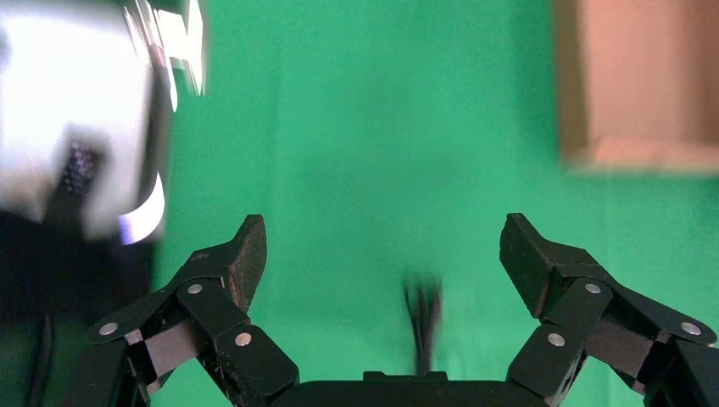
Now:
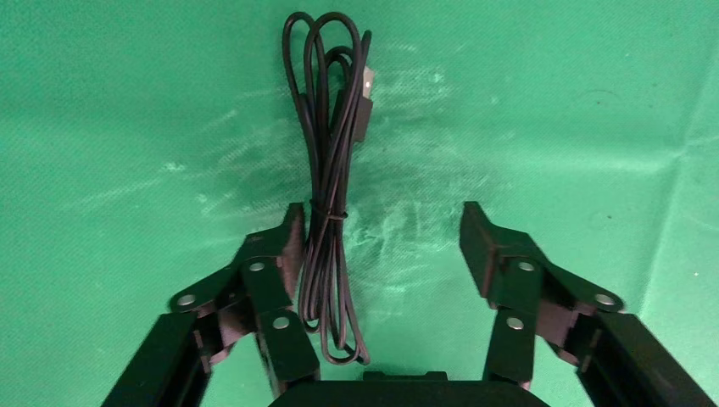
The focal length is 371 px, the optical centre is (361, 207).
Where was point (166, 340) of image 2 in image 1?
on the gripper
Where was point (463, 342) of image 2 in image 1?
out of view
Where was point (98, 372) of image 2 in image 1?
out of view
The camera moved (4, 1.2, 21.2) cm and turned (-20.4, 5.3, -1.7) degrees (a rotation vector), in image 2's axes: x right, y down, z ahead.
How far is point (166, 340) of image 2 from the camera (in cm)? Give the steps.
Same point in image 1: it moves with the camera, so can't triangulate
Estimated depth ≈ 8.6 cm
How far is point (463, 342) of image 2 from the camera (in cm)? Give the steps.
Same point in image 1: out of view, so can't triangulate
Estimated depth ≈ 21.0 cm
